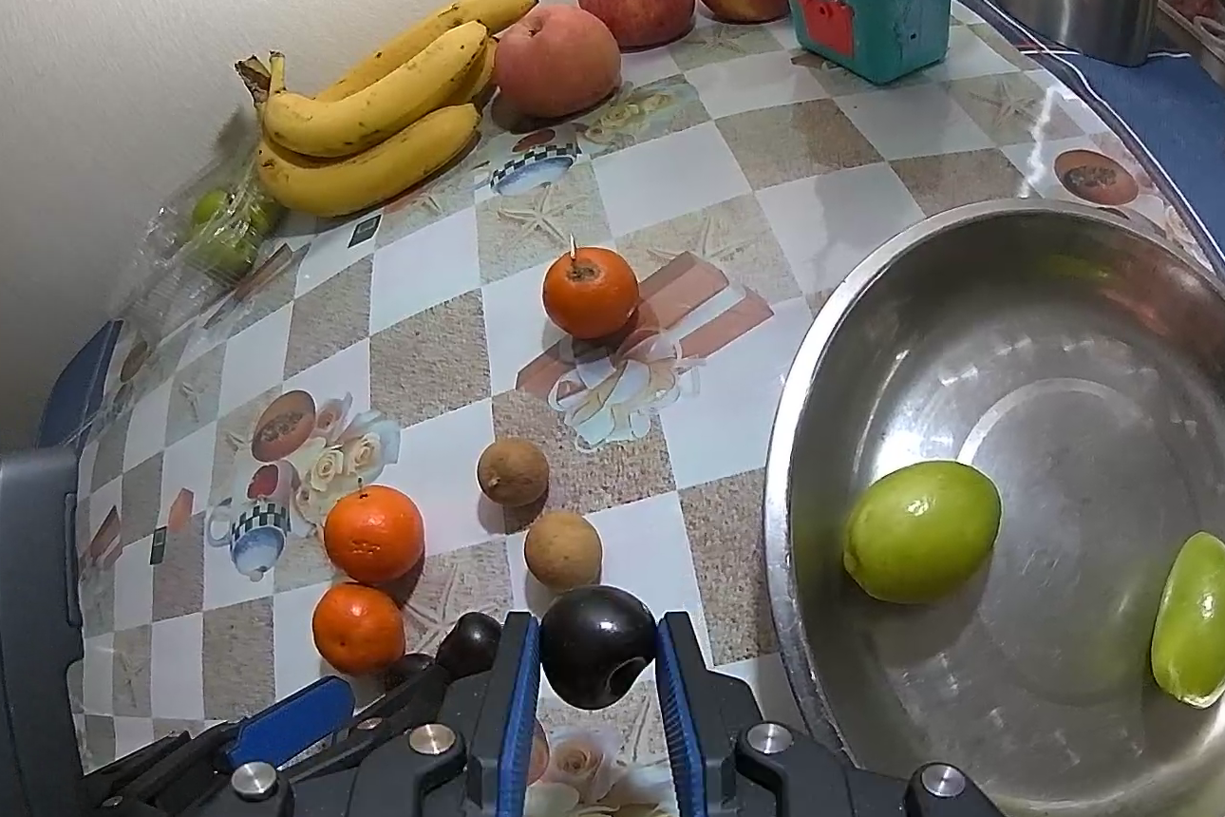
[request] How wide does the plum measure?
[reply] Looks like 2.4cm.
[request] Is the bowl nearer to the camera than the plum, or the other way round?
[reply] The plum is in front.
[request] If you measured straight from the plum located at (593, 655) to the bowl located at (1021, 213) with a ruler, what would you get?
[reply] Approximately 20.4cm.
